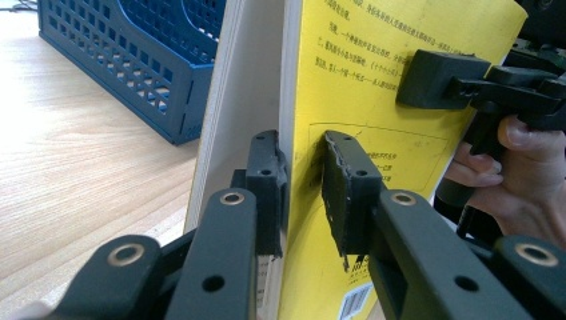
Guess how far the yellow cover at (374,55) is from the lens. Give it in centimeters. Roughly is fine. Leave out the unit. 11
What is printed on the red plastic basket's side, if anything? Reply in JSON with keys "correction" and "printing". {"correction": "The plastic basket is blue, not red.", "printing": "none visible"}
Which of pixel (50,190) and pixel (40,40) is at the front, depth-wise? pixel (50,190)
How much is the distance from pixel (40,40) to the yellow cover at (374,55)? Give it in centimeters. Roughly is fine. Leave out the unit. 43
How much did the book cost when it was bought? Can't tell from the photo.
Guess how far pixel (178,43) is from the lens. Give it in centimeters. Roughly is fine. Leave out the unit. 48
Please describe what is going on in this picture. A dark gripper is holding a book upright, pinching part of it between its jaws, while a hand grips another dark device at the right. A plastic basket with holes in its sides sits behind it on a wood-grain surface.
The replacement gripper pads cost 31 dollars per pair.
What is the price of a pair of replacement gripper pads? A pair of replacement gripper pads costs 31 dollars.
